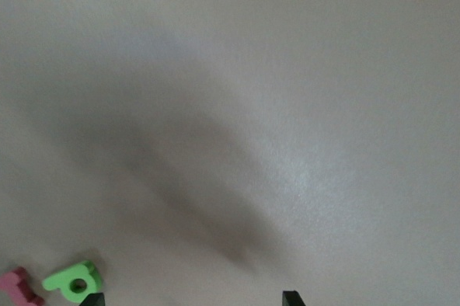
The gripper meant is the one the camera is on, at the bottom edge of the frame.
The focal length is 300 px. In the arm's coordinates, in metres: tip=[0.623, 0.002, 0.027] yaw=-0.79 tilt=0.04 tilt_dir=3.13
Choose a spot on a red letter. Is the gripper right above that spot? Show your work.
Red letter: pixel (19, 293)
Spot straight below the gripper: (198, 271)
Offset right in the picture: about -0.117 m
Offset up in the picture: about -0.011 m
Picture right, in the arm's axes = (cos(yaw), sin(yaw)) = (cos(-0.79), sin(-0.79)) = (0.704, -0.710)
Picture up, in the arm's axes = (-sin(yaw), cos(yaw)) = (0.710, 0.704)
Move = offset right * picture right + offset up * picture up = -0.117 * (0.704, -0.710) + (-0.011) * (0.710, 0.704) = (-0.090, 0.075) m
New position = tip + move = (0.623, 0.002) + (-0.090, 0.075) = (0.533, 0.077) m
Length of the move = sqrt((-0.090)^2 + 0.075^2) = 0.117 m
Lined up (within 0.02 m)? 0.117 >= 0.02, so no
